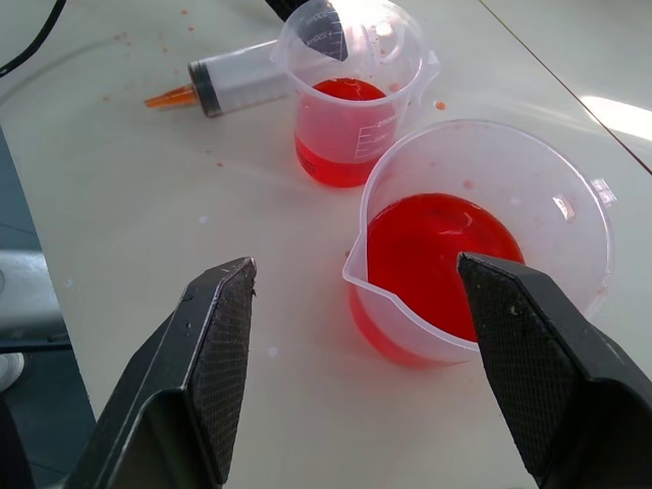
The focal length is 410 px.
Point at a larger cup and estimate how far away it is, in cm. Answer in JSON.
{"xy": [331, 137], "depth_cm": 23.0}
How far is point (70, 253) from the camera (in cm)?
24.6
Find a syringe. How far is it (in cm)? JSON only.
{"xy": [240, 78], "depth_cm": 27.8}
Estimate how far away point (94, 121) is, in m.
0.283
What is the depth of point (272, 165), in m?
0.276
